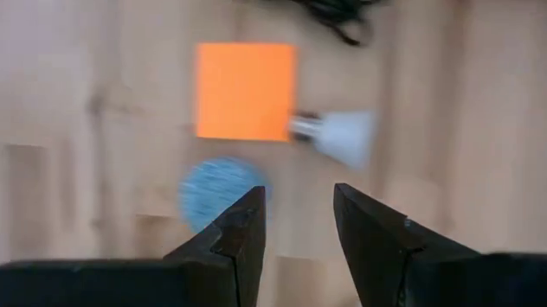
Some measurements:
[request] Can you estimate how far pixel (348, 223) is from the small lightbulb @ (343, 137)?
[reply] approximately 10.7 centimeters
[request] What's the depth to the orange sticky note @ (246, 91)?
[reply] approximately 22.2 centimeters
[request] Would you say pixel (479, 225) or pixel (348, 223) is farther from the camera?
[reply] pixel (479, 225)
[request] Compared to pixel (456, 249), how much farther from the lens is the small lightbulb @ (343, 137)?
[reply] approximately 12.8 centimeters
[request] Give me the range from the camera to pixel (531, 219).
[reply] approximately 20.9 centimeters
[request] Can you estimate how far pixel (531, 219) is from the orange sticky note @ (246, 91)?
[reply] approximately 23.8 centimeters
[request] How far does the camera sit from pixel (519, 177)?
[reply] approximately 20.6 centimeters
